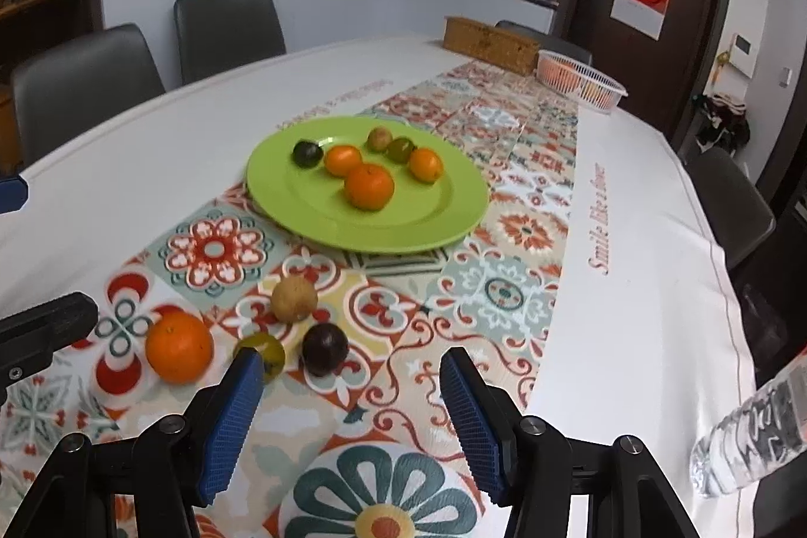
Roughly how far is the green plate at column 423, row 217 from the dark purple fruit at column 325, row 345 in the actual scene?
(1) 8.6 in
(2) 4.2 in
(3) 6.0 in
(3) 6.0 in
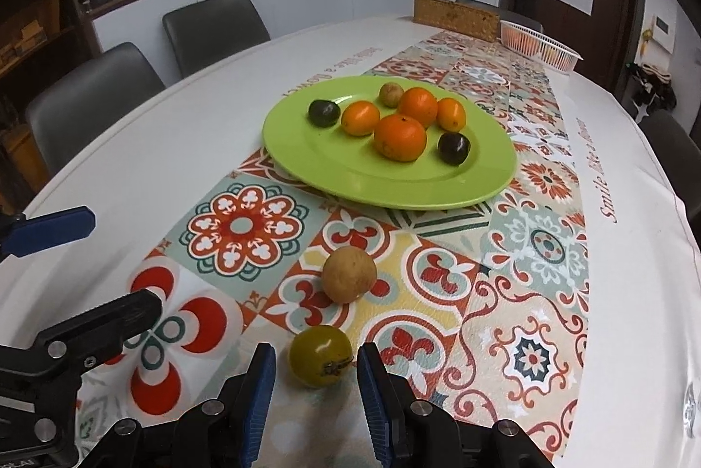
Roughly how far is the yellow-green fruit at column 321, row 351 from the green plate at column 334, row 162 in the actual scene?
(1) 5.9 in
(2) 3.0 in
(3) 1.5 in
(1) 5.9 in
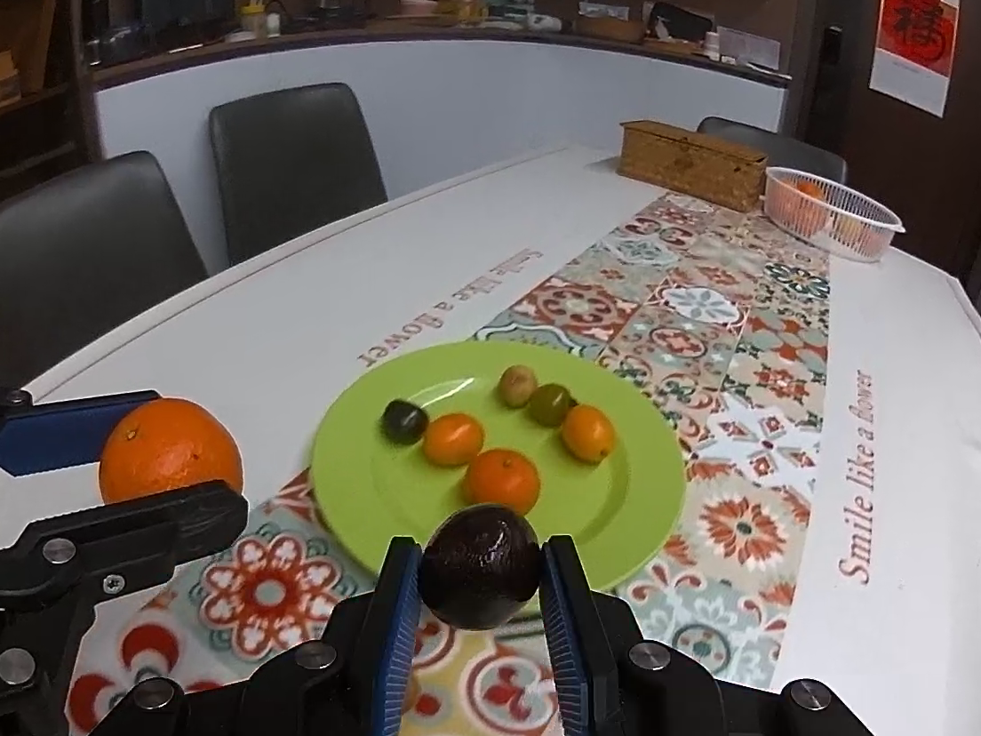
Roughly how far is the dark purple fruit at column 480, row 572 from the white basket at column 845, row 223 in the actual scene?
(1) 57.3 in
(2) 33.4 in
(2) 33.4 in
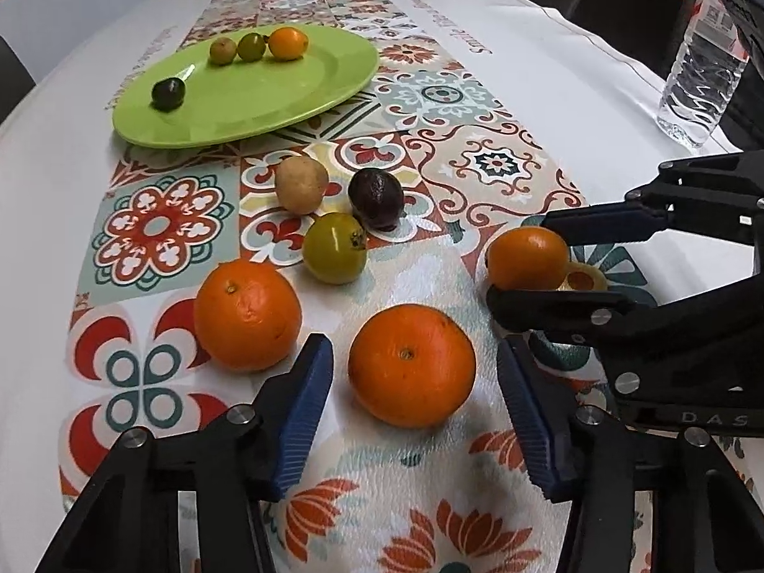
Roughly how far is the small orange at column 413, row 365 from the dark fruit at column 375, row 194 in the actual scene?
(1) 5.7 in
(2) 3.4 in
(2) 3.4 in
